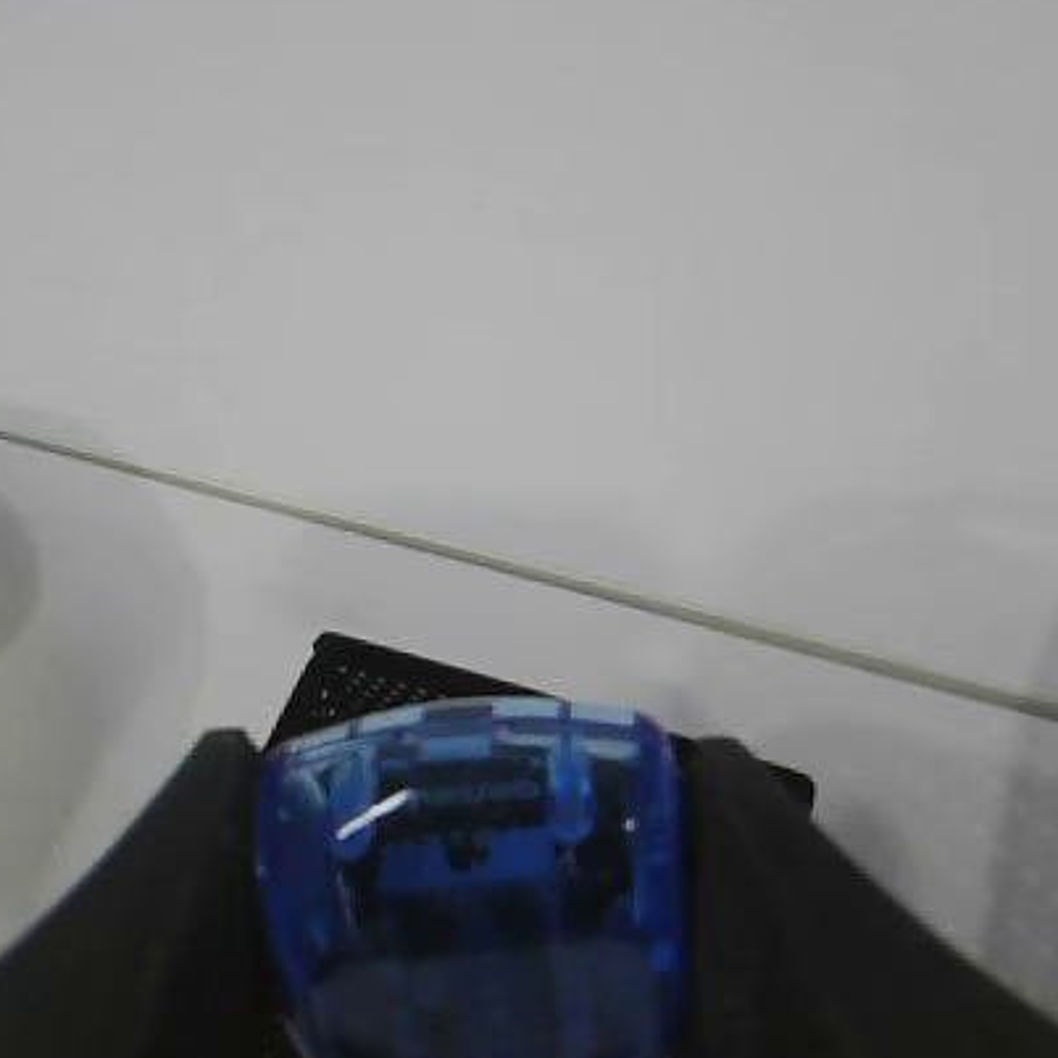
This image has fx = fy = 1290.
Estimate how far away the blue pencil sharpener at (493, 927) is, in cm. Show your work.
Physical size ≈ 3.4 cm
Edges: (272, 942), (684, 915)
Size in the image = √((684 - 272)² + (942 - 915)²) = 413 px
Distance from the camera = focal length · physical size / size in the image = 1290 · 3.4 / 413 = 10.6 cm
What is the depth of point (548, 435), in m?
0.35
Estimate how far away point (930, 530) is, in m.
0.32
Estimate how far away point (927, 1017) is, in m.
0.07
